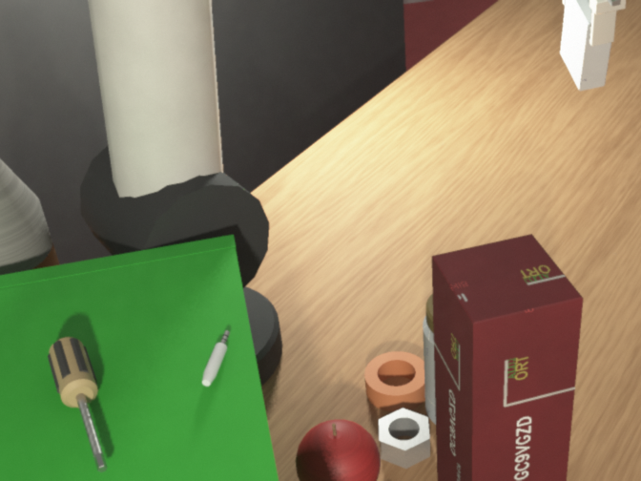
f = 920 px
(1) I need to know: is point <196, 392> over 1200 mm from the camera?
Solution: No.
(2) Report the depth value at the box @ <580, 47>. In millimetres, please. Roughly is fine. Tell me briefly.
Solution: The camera is separated from the box @ <580, 47> by 922 mm.
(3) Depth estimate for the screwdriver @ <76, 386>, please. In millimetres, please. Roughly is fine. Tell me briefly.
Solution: The z-distance from the camera to the screwdriver @ <76, 386> is 522 mm.
